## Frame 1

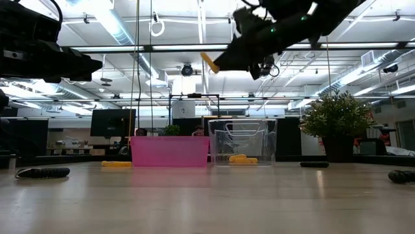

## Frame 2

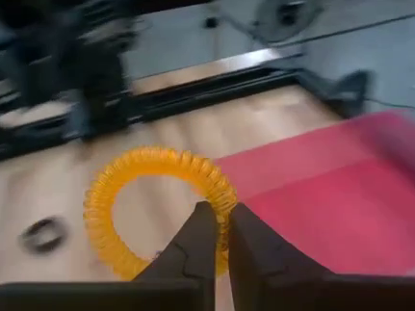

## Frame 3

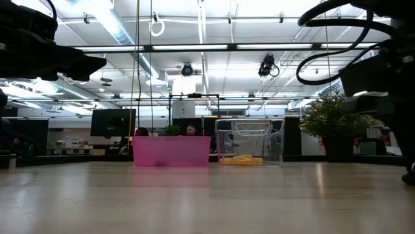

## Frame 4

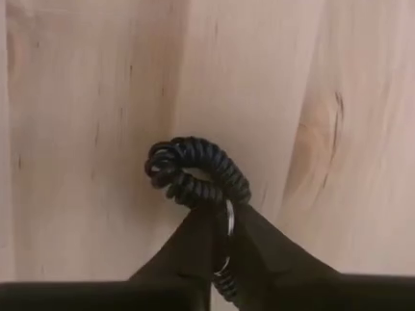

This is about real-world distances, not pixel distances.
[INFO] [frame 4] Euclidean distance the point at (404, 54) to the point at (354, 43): 1.9 cm
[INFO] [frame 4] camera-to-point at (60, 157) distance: 10.9 cm
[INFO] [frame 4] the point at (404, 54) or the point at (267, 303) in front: the point at (267, 303)
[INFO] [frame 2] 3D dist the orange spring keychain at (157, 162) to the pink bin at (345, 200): 32.1 cm
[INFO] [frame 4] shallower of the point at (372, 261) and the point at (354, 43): the point at (354, 43)
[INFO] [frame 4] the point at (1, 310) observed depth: 3.3 cm
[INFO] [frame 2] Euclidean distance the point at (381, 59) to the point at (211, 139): 249.0 cm
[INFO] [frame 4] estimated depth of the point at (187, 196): 10.4 cm
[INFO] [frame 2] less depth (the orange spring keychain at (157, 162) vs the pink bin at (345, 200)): the orange spring keychain
